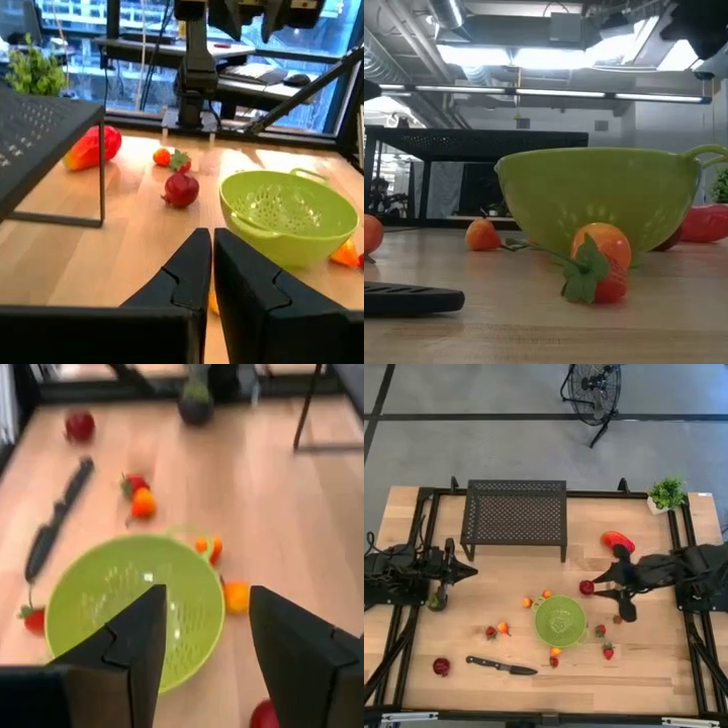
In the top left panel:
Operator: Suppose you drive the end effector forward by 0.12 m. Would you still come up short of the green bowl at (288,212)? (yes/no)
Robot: yes
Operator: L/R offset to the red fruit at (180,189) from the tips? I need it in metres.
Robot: 0.009 m left
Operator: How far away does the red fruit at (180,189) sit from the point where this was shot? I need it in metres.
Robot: 0.448 m
